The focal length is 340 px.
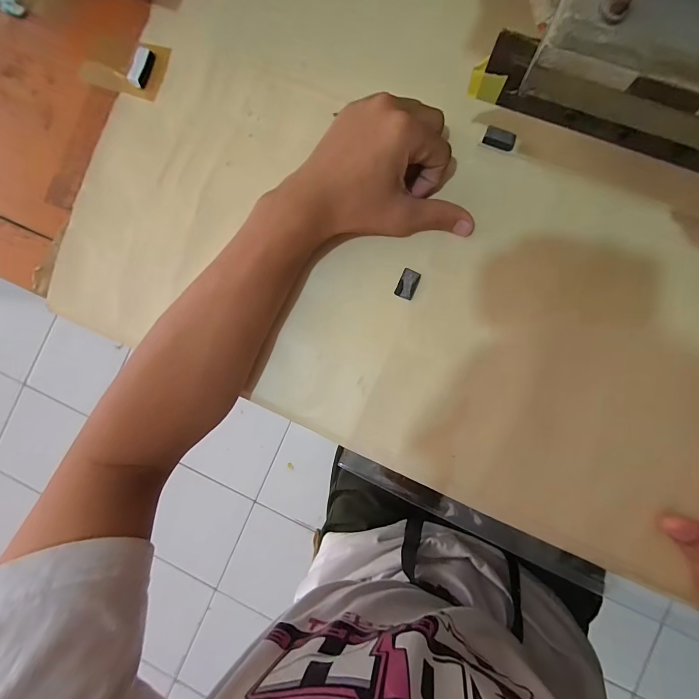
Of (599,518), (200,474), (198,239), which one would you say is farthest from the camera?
(200,474)

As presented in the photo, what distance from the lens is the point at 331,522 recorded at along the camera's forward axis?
540 millimetres

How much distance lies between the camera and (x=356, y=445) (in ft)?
0.88

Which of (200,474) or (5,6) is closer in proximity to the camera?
(5,6)

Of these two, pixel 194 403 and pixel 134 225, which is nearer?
pixel 194 403

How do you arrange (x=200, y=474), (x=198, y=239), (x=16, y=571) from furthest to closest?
(x=200, y=474) → (x=198, y=239) → (x=16, y=571)

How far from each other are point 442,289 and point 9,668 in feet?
1.03

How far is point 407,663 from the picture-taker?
0.21m

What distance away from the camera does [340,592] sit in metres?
0.32

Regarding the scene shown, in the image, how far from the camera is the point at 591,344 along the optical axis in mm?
254

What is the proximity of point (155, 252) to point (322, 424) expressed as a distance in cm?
20.8

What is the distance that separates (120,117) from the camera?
303 mm

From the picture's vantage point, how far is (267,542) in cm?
115.5

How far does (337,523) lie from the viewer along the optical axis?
528 mm

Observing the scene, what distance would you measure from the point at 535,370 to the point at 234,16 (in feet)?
1.30

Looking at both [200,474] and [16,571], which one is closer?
[16,571]

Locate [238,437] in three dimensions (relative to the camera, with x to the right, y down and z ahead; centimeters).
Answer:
(-37.0, 29.3, 112.6)

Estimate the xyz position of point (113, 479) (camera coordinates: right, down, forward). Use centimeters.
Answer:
(-15.4, 8.5, 22.1)

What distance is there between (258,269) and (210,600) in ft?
4.55

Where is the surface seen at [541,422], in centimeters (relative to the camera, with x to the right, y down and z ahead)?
(14.5, 5.5, 25.5)

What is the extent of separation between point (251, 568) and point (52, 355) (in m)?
1.14

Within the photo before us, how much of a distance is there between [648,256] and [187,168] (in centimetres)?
37.7

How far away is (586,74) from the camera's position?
0.510 ft
